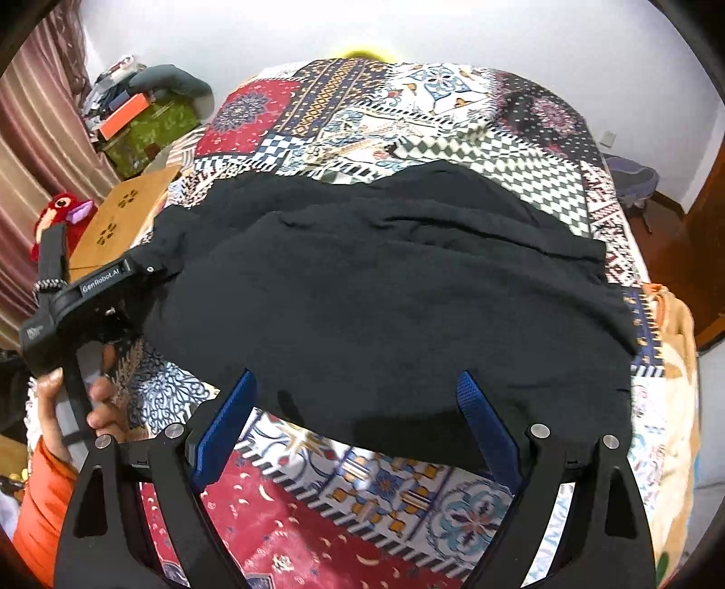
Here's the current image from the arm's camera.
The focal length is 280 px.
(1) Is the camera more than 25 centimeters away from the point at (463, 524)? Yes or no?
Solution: No
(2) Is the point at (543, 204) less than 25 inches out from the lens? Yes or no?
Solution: Yes
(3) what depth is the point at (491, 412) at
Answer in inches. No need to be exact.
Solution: 3
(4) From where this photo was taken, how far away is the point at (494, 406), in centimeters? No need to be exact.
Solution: 8
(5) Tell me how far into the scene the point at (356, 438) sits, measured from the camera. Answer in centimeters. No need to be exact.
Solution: 15
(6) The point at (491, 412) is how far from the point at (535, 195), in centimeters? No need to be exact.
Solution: 32
